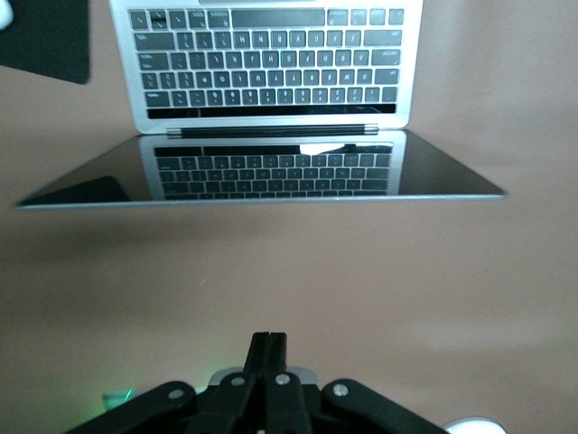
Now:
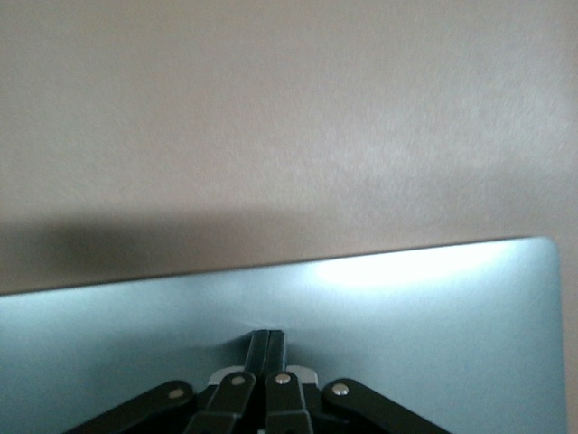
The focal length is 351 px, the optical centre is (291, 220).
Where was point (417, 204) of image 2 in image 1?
out of view
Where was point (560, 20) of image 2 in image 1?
out of view
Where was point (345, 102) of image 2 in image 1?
out of view
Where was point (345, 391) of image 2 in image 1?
on the gripper
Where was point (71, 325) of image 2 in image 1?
out of view
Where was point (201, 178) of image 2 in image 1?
out of view
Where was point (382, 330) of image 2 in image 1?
out of view
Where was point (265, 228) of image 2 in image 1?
out of view
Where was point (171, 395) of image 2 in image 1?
on the gripper
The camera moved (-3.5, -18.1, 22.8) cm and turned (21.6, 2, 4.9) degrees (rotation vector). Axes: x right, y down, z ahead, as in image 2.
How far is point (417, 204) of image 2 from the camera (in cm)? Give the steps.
Match in image 1: out of view, so can't triangulate
Depth by eye ~ 16.9 cm
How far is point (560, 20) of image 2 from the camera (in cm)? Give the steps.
Match in image 1: out of view, so can't triangulate
Depth by eye ~ 17.0 cm
